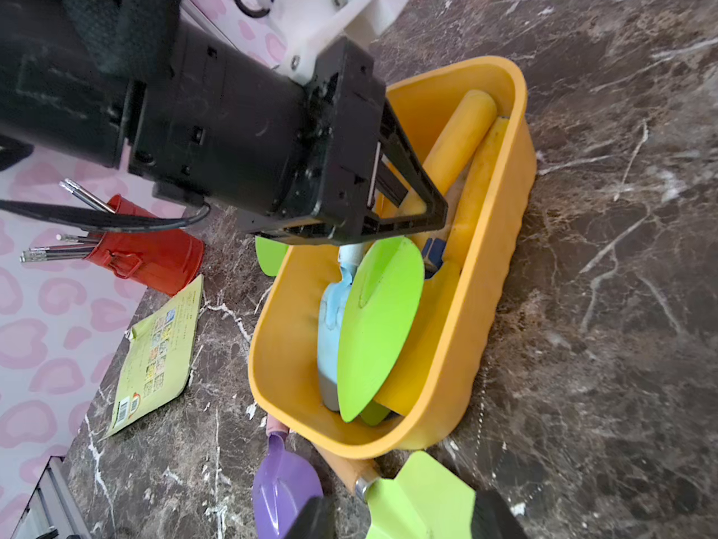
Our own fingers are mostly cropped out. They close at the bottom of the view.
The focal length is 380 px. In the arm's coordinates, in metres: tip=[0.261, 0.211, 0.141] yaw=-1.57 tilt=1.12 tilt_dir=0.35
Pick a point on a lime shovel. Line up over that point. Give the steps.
Lime shovel: at (419, 524)
Going straight down, the gripper lands at: (546, 534)
Error right in the picture ≈ -0.064 m
Error up in the picture ≈ 0.004 m
Picture right, in the arm's axes = (cos(yaw), sin(yaw)) = (cos(-1.57), sin(-1.57)) = (0.001, -1.000)
Picture up, in the arm's axes = (-sin(yaw), cos(yaw)) = (1.000, 0.001)
Move = error right × picture right + error up × picture up = -0.064 × (0.001, -1.000) + 0.004 × (1.000, 0.001) = (0.004, 0.064) m
Goal = tip + move = (0.261, 0.211) + (0.004, 0.064) = (0.265, 0.275) m
Distance to move = √(0.004² + 0.064²) = 0.064 m
Lined up already (within 0.02 m)? 0.064 ≥ 0.02, so no
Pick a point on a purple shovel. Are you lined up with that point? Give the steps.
Purple shovel: at (283, 501)
Going straight down, the gripper lands at: (546, 534)
Error right in the picture ≈ -0.168 m
Error up in the picture ≈ 0.018 m
Picture right, in the arm's axes = (cos(yaw), sin(yaw)) = (cos(-1.57), sin(-1.57)) = (0.001, -1.000)
Picture up, in the arm's axes = (-sin(yaw), cos(yaw)) = (1.000, 0.001)
Move = error right × picture right + error up × picture up = -0.168 × (0.001, -1.000) + 0.018 × (1.000, 0.001) = (0.018, 0.168) m
Goal = tip + move = (0.261, 0.211) + (0.018, 0.168) = (0.279, 0.379) m
Distance to move = √(0.018² + 0.168²) = 0.169 m
Lined up (within 0.02 m)? 0.169 ≥ 0.02, so no
